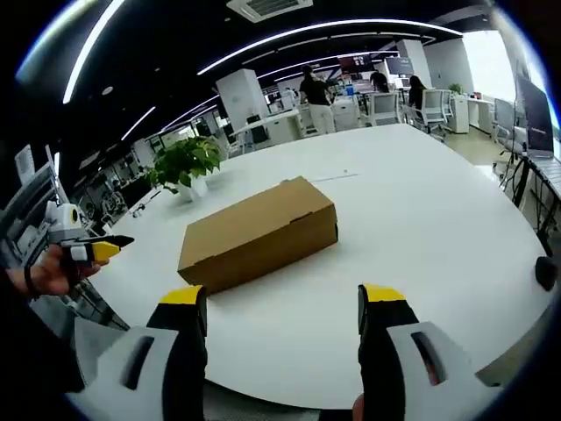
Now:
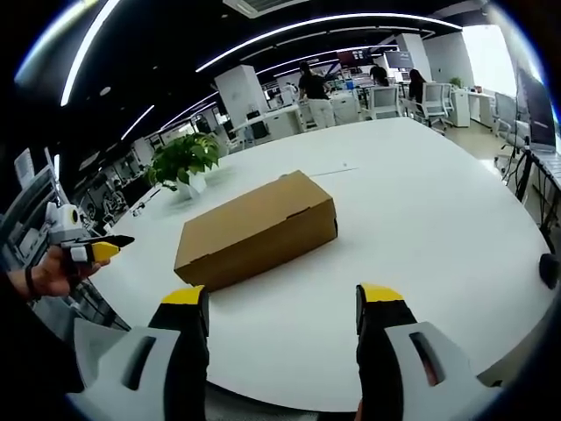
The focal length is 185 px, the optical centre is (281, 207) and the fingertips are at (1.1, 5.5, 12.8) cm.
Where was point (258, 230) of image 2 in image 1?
[261, 234]
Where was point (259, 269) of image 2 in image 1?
[261, 272]
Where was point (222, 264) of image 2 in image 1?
[225, 266]
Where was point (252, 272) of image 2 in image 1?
[255, 274]
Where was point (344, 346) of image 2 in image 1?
[344, 346]
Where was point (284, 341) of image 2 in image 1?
[285, 342]
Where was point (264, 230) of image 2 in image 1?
[267, 233]
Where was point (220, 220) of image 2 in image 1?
[224, 223]
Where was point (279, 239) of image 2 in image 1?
[281, 243]
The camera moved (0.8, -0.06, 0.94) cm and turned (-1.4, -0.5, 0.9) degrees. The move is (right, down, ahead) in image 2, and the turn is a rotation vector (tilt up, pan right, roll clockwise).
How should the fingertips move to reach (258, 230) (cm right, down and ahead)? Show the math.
Match in image 1: (261, 234)
Lens distortion: small
Without the rotation = (261, 234) rotated by (1.4, 0.5, -0.9) degrees = (263, 230)
Shift in x = 263 − 258 = 5 px, too small to triangulate
Estimated depth ≈ 28.2 cm
Right of the camera ≈ -3.6 cm
Down from the camera ≈ 3.7 cm
From the fingertips = (right, down, depth) − fingertips = (-3.6, 3.7, 28.2) − (1.1, 5.5, 12.8) = (-4.7, -1.8, 15.4) cm
If I closed now, would that point be between the fingertips? no
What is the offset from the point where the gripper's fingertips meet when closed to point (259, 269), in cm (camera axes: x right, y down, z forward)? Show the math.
Match in image 1: (261, 272)
Lens distortion: small
Without the rotation = (261, 272) rotated by (1.4, 0.5, -0.9) degrees = (264, 267)
Shift in x = 264 − 259 = 5 px, too small to triangulate
Estimated depth ≈ 32.0 cm
Right of the camera ≈ -4.1 cm
Down from the camera ≈ 11.3 cm
From the fingertips = (right, down, depth) − fingertips = (-4.1, 11.3, 32.0) − (1.1, 5.5, 12.8) = (-5.2, 5.8, 19.2) cm
If I closed now, would that point be between the fingertips? no
